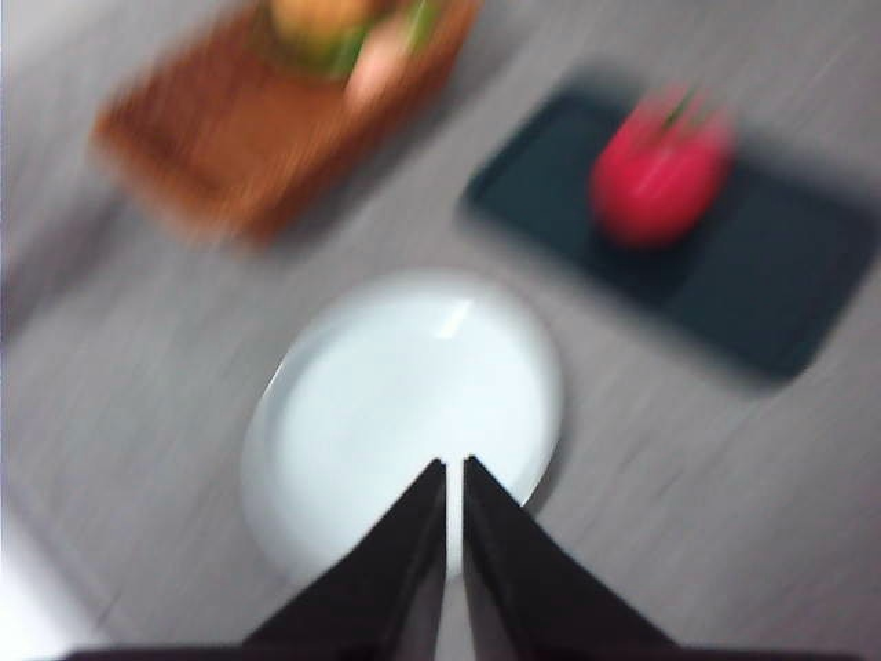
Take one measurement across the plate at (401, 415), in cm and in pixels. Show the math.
Physical size ≈ 19.4 cm
Edges: (248, 432), (560, 417)
Size in pixels = √((560 - 248)² + (432 - 417)²) = 312 px
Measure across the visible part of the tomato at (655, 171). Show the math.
Physical size ≈ 7.6 cm
Edges: (610, 139), (706, 209)
Size in pixels = √((706 - 610)² + (209 - 139)²) = 119 px
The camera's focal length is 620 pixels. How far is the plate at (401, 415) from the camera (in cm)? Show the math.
Depth = focal length · physical size / size in pixels = 620 · 19.4 / 312 = 38.6 cm
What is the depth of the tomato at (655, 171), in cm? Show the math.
Depth = focal length · physical size / size in pixels = 620 · 7.6 / 119 = 39.6 cm
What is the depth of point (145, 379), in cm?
44.4
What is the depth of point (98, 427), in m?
0.429
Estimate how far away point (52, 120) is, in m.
0.625
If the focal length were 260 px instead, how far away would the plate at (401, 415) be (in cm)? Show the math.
Depth = focal length · physical size / size in pixels = 260 · 19.4 / 312 = 16.2 cm
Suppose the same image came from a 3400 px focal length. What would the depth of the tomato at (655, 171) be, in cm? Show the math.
Depth = focal length · physical size / size in pixels = 3400 · 7.6 / 119 = 217.1 cm
